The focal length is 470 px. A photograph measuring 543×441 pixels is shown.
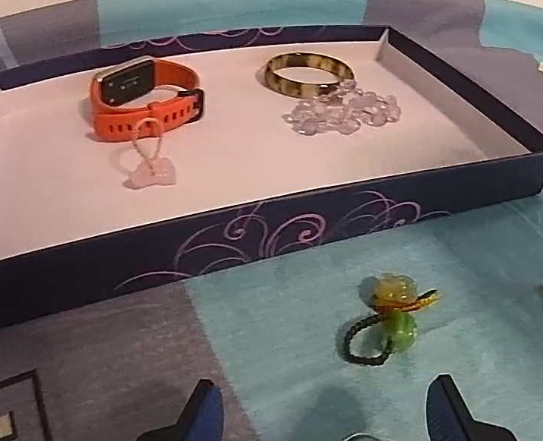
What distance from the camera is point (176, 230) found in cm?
15.6

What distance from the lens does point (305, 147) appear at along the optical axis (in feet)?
0.81

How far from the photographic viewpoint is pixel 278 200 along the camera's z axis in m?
0.17

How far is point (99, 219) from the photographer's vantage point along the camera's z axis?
0.645 ft

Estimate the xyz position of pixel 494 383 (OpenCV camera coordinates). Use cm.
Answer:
(7.9, 5.7, 14.5)

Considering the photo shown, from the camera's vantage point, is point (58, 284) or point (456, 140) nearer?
point (58, 284)

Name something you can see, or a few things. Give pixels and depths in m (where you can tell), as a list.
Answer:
- gold bangle [308,74]
- dark blue tray [244,244]: 0.174 m
- orange watch [145,100]
- pink charm [153,172]: 0.223 m

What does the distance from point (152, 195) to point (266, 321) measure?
8.5cm

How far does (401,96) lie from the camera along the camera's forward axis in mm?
310

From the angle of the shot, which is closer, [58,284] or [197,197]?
[58,284]

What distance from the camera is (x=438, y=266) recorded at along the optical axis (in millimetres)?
189

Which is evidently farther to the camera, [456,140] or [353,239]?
[456,140]

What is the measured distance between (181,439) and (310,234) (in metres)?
0.11

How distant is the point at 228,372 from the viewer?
0.482 ft

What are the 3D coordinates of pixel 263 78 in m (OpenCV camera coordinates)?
(-0.006, -0.097, 0.308)

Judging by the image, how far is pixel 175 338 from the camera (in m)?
0.16
